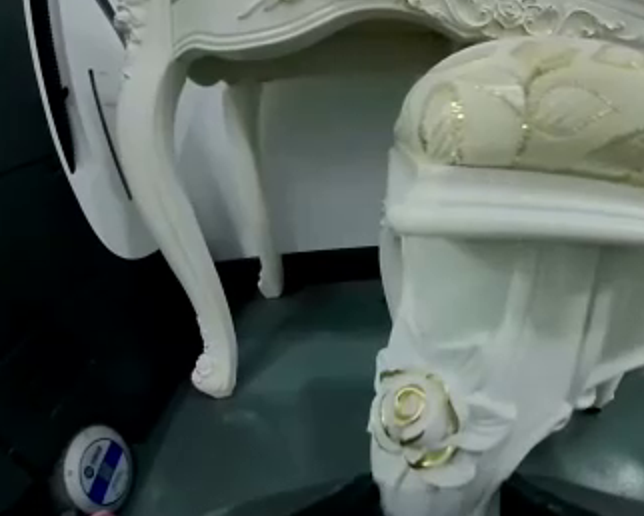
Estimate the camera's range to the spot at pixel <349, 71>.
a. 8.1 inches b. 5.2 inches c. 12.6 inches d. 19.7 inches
d
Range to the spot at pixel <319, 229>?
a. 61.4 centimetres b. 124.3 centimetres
a
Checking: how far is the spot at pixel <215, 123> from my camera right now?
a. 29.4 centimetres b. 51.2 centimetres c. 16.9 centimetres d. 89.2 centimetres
b
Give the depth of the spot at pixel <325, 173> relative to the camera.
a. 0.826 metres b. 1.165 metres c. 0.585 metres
c
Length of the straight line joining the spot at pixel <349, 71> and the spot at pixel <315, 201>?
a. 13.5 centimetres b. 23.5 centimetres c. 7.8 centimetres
b
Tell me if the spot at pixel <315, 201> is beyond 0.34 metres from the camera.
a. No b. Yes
b
